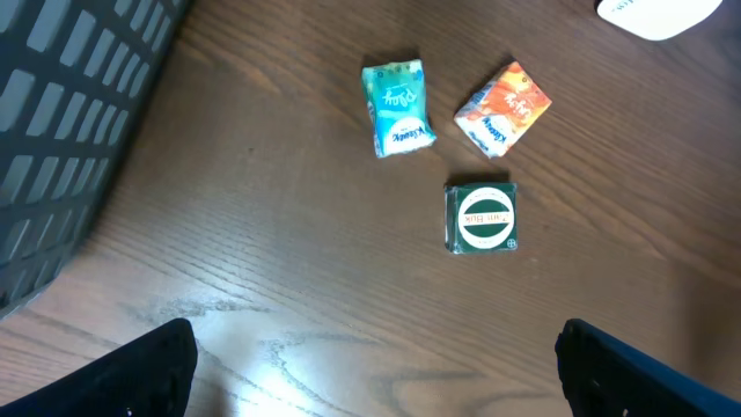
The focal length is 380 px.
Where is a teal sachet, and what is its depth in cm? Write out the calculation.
Position in the image: (397, 107)
Opposite edges: (390, 63), (406, 151)
Size in pixels = sqrt((406 - 390)^2 + (151 - 63)^2) = 89 px
Physical size: about 7.5 cm
Depth = focal length * physical size / size in pixels = 380 * 7.5 / 89 = 32.0 cm
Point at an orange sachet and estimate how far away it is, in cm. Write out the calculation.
Position in the image: (503, 107)
Opposite edges: (472, 141), (531, 81)
Size in pixels = sqrt((531 - 472)^2 + (141 - 81)^2) = 84 px
Physical size: about 7.4 cm
Depth = focal length * physical size / size in pixels = 380 * 7.4 / 84 = 33.5 cm
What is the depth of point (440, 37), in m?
0.351
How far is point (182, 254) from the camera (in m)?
0.322
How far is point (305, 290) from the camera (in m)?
0.343
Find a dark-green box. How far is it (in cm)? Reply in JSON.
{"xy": [482, 217], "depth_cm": 34.2}
